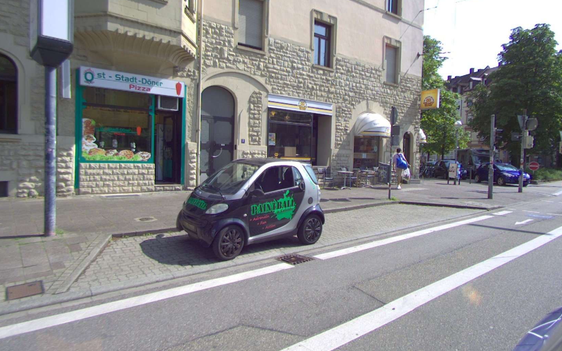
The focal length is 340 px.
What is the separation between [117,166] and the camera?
9837 mm

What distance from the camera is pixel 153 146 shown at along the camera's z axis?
10456 mm

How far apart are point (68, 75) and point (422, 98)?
57.6ft

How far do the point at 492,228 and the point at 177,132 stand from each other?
31.3 ft

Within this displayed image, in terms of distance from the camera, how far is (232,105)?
12490mm

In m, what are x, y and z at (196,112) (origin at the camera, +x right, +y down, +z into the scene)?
(-2.87, -2.05, 11.26)

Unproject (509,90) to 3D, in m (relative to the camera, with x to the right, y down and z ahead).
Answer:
(20.62, -7.41, 31.36)

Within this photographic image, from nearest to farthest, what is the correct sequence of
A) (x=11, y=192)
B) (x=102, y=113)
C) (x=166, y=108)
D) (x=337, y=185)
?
(x=11, y=192), (x=166, y=108), (x=102, y=113), (x=337, y=185)

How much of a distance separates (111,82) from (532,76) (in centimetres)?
3307

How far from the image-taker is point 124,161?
9.95 m

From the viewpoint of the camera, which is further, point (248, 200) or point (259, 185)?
point (259, 185)

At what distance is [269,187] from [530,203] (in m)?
11.7

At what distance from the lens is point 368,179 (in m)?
17.1

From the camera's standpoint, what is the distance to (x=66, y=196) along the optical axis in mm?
8973

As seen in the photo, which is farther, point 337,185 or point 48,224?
point 337,185

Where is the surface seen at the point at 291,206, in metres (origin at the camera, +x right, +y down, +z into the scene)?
(0.18, 0.54, 6.09)

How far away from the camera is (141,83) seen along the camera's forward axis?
10.0 meters

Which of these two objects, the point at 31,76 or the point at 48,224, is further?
the point at 31,76

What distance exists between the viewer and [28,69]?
333 inches

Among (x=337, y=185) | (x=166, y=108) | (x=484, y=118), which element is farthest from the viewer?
(x=484, y=118)

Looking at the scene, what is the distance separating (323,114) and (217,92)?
5635mm

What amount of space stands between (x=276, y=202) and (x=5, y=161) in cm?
737

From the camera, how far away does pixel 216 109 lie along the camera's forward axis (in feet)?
39.5
